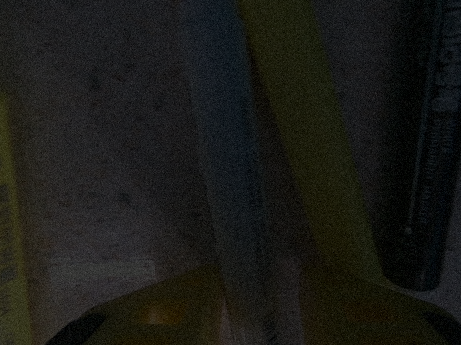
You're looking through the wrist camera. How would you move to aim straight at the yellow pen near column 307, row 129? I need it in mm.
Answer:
right 10 mm, then up 48 mm
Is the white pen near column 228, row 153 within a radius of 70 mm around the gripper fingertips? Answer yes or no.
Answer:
yes
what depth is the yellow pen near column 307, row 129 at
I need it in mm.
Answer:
roughly 71 mm
